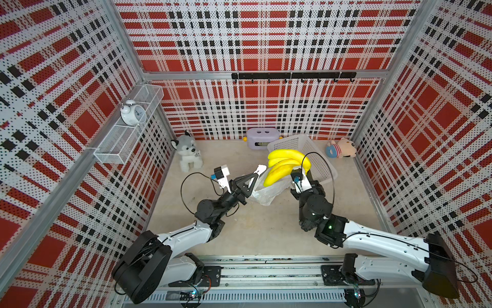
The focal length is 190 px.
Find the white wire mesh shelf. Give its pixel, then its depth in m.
(118, 144), 0.707 m
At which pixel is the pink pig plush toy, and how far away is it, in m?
(345, 147), 1.105 m
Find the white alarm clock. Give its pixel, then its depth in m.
(133, 114), 0.707 m
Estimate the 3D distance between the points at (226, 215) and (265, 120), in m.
0.682
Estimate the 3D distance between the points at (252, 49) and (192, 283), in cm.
97.1
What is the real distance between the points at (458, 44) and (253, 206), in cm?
97.9
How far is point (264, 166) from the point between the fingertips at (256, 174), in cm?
3.9
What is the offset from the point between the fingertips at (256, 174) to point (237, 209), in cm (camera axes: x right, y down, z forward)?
-7.0, 13.0, 3.0
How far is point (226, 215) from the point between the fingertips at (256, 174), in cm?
19.7
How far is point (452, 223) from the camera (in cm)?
64.5
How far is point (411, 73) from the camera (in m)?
0.811
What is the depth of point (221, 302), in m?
0.705
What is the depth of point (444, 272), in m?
0.393
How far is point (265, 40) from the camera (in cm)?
81.0
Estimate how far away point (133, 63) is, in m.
0.846
